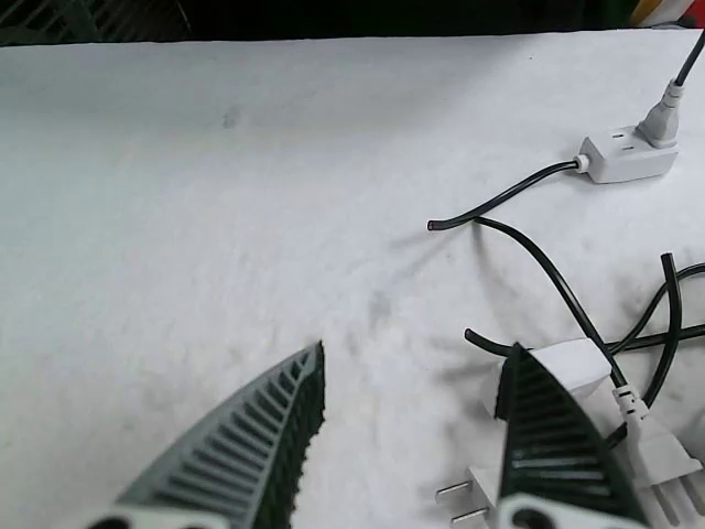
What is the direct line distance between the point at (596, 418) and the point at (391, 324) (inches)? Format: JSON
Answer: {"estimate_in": 3.5}
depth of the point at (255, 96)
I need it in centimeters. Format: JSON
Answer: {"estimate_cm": 31.5}
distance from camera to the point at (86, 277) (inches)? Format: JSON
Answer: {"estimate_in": 9.7}
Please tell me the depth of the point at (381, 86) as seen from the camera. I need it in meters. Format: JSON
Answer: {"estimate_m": 0.314}
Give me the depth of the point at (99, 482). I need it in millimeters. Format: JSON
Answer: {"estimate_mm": 194}
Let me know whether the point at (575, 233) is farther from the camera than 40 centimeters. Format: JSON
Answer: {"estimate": false}
